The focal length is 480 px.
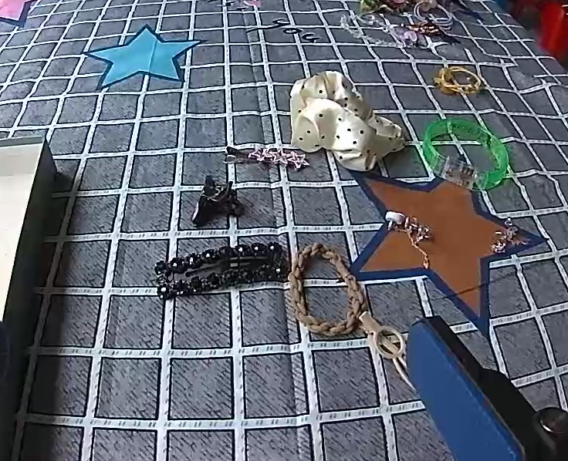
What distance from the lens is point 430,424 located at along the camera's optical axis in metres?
0.242

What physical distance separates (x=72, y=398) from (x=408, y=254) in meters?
0.228

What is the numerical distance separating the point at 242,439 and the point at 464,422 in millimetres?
173

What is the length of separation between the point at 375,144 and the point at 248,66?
177 millimetres

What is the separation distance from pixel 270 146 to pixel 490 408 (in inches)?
12.65

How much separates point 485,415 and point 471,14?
2.185ft

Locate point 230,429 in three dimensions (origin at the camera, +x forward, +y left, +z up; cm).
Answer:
(23.4, 2.5, -10.5)

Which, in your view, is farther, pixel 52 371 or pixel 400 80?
pixel 400 80

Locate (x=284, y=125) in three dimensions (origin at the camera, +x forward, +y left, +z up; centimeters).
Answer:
(39.6, -0.1, 8.8)

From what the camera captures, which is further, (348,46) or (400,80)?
(348,46)

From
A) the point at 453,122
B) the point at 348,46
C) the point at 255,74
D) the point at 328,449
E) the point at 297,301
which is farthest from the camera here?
the point at 348,46

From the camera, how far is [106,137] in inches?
14.77

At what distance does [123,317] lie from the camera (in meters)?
0.271

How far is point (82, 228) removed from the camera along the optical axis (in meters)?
0.312

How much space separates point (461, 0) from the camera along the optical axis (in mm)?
633

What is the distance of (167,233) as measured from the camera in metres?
0.315

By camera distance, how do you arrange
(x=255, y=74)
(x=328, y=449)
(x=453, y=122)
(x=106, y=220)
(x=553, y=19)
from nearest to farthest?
(x=328, y=449), (x=106, y=220), (x=453, y=122), (x=255, y=74), (x=553, y=19)

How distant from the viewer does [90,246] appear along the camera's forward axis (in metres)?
0.302

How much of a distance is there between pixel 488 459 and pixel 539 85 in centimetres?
51.0

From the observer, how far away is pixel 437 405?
9.7cm

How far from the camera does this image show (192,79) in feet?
1.434

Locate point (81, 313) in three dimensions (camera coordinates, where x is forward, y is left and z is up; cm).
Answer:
(26.9, 12.1, -5.3)

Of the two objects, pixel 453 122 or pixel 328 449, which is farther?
pixel 453 122
